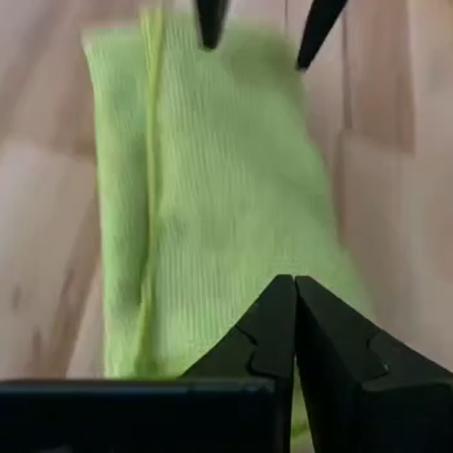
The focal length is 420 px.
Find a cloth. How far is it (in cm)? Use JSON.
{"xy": [216, 209], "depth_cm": 15.6}
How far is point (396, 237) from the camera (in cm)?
18.6
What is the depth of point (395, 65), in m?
0.228
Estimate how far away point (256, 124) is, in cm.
17.5
